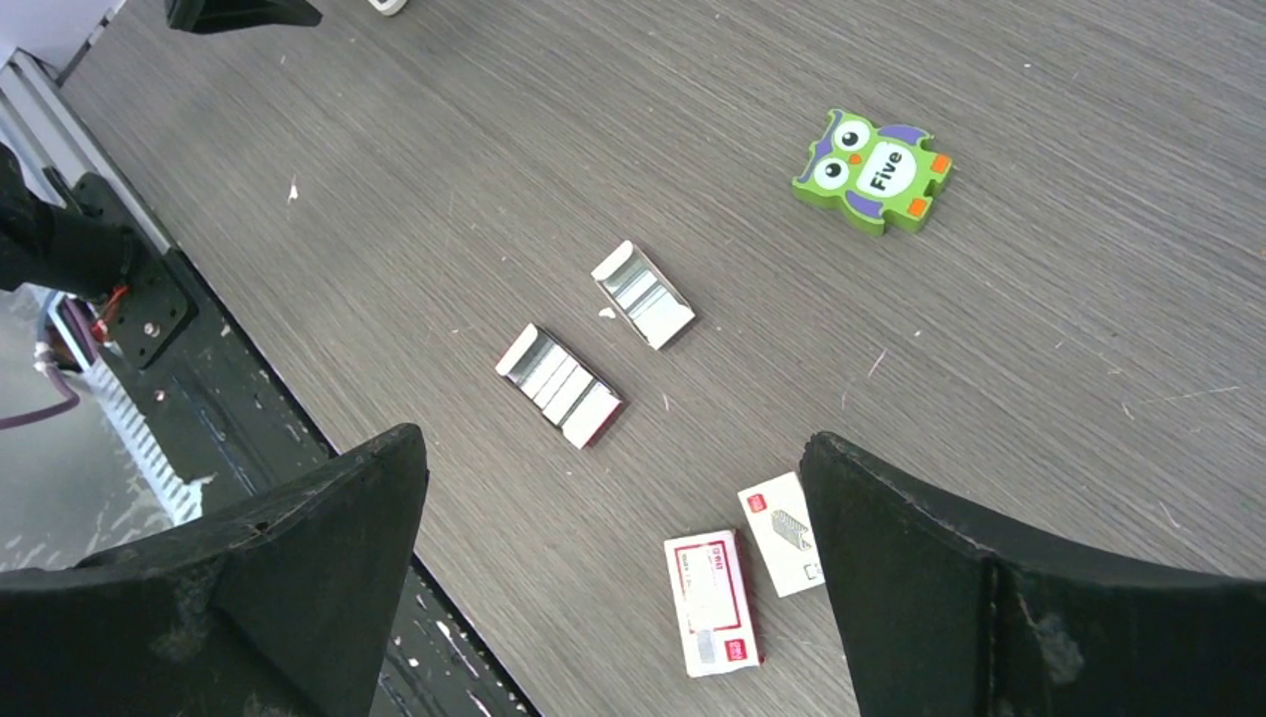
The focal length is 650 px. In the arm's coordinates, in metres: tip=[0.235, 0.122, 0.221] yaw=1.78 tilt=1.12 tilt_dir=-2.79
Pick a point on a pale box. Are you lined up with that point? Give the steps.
Pale box: pixel (775, 508)
Spot straight below the gripper: (733, 485)
Gap right in the picture ≈ 0.022 m
Gap up in the picture ≈ -0.013 m
Picture right, in the arm's axes = (cos(yaw), sin(yaw)) = (cos(1.78), sin(1.78)) = (-0.208, 0.978)
Picture up, in the arm's axes = (-sin(yaw), cos(yaw)) = (-0.978, -0.208)
Move = gap right × picture right + gap up × picture up = 0.022 × (-0.208, 0.978) + (-0.013) × (-0.978, -0.208) = (0.008, 0.024) m
Target = tip + move = (0.235, 0.122) + (0.008, 0.024) = (0.243, 0.146) m
Length of the move = √(0.008² + 0.024²) = 0.025 m
Lined up (within 0.02 m)? 0.025 ≥ 0.02, so no
